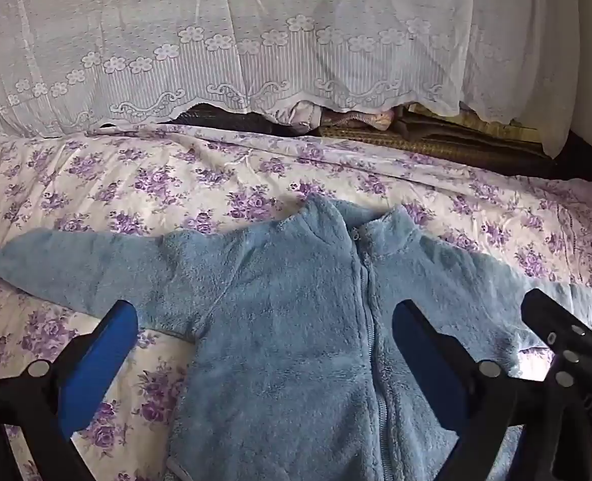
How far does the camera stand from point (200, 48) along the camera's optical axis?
51.2 cm

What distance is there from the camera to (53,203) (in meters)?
0.380

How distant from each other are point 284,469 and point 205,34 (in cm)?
67.8

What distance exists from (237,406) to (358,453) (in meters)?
0.109

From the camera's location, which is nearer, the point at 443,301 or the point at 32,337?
the point at 32,337

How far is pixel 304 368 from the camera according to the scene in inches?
10.48

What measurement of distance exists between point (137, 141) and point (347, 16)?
0.467 metres

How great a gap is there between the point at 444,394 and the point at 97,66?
748mm

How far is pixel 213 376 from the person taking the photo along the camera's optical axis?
9.74 inches

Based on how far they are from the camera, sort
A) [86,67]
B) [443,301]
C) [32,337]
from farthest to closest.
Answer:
[86,67]
[443,301]
[32,337]

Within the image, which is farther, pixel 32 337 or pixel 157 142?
pixel 157 142

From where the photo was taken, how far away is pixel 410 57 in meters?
0.496

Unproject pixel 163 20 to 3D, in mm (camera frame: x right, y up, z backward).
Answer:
(-254, 434, -457)

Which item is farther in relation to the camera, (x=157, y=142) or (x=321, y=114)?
(x=321, y=114)

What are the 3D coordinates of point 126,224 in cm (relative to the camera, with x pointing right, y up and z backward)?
(-22.8, 1.8, -37.4)

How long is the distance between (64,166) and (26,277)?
0.280 m

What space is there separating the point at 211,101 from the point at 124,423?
1.970 ft

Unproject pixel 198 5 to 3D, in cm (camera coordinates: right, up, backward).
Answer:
(-17.8, 45.2, -44.9)

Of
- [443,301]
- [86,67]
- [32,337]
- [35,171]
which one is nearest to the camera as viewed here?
[32,337]

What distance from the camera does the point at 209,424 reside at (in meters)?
0.215

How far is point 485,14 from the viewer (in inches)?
16.37

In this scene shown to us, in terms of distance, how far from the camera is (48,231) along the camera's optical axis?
0.314 m

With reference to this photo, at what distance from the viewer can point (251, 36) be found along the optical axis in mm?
503
